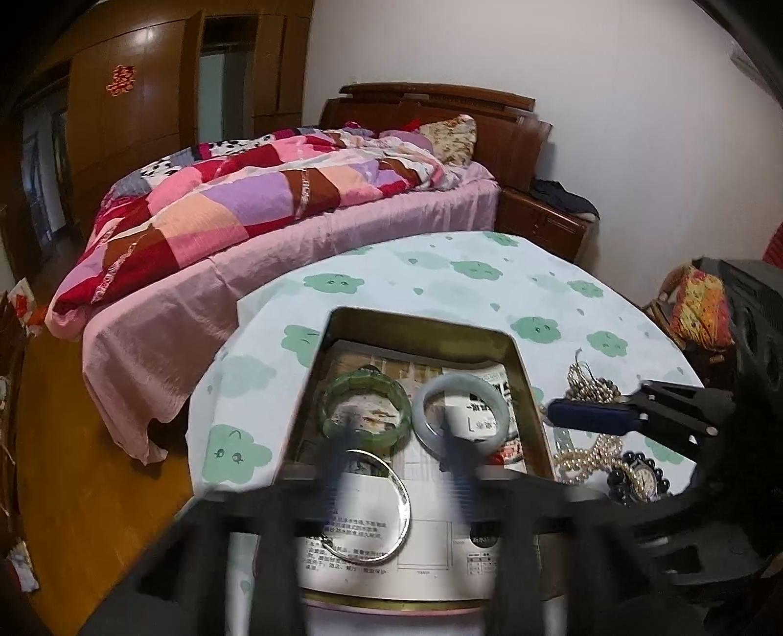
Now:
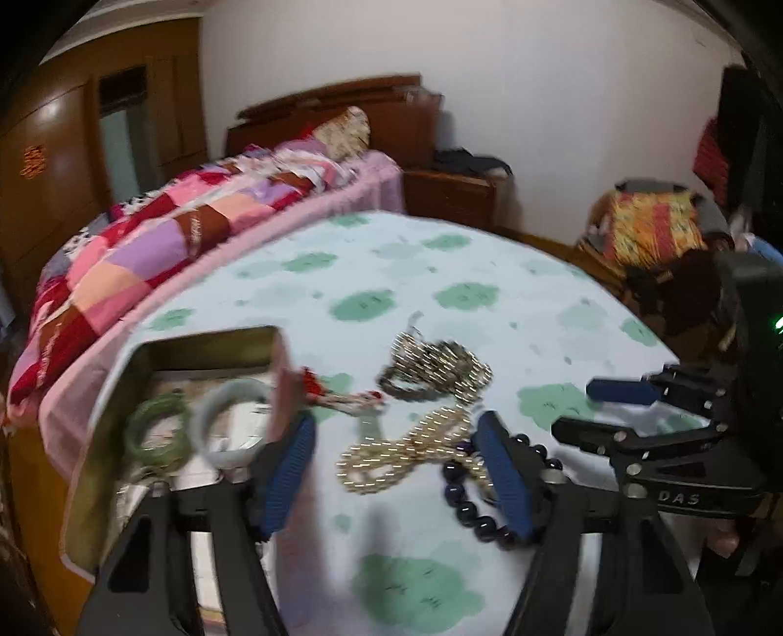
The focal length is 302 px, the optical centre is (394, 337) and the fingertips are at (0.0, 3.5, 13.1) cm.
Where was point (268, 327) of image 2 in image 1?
[494, 331]
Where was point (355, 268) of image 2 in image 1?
[519, 290]
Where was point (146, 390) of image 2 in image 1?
[325, 358]
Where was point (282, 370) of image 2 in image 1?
[521, 376]
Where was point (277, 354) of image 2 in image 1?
[507, 359]
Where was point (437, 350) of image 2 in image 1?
[602, 385]
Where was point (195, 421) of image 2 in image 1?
[419, 407]
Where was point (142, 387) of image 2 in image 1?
[323, 354]
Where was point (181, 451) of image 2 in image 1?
[401, 437]
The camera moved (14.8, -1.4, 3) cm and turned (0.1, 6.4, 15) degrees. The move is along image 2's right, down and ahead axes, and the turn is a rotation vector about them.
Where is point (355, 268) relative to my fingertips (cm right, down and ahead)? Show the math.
In image 1: (519, 290)
Lens distortion: too large to triangulate
Estimated depth: about 34.6 cm
Right of the camera: about -4.7 cm
Down from the camera: about -8.1 cm
From the fingertips = (right, down, depth) - fingertips = (-4.7, -8.1, 34.6) - (0.0, 3.5, 13.1) = (-4.7, -11.6, 21.5) cm
Would the fingertips close on that exact spot? no
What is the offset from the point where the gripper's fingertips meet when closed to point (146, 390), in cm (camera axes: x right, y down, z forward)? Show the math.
In image 1: (325, 358)
Lens distortion: too large to triangulate
Estimated depth: about 19.9 cm
Right of the camera: about -22.3 cm
Down from the camera: about 4.7 cm
From the fingertips = (right, down, depth) - fingertips = (-22.3, 4.7, 19.9) - (0.0, 3.5, 13.1) = (-22.3, 1.2, 6.8) cm
Would the fingertips close on that exact spot? no
